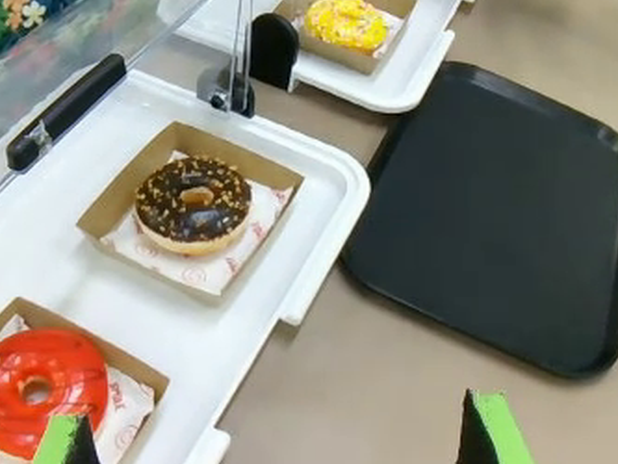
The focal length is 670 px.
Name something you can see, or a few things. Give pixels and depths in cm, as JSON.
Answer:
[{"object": "black tray", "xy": [502, 210], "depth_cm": 62.2}]

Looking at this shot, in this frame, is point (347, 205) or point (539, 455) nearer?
point (539, 455)

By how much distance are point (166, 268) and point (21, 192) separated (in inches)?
6.03

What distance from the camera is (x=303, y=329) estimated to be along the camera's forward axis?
0.506 meters

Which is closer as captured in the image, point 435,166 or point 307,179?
point 307,179

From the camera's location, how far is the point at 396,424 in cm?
46.9

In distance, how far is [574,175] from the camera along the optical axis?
0.674 metres

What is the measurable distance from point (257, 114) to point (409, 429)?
34.0 cm

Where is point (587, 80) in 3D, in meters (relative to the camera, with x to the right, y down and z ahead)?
(0.357, -0.188, 0.794)

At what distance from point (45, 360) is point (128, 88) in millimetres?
313

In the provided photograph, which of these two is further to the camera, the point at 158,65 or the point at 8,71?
the point at 158,65

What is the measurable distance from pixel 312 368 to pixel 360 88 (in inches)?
12.65

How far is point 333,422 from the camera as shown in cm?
46.3

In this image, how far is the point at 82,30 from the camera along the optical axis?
403 mm

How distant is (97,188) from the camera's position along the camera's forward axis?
0.551 m

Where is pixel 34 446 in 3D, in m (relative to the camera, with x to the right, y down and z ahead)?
(-0.169, 0.136, 0.382)

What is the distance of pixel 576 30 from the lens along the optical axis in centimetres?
87.1

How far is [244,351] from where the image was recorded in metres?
0.474
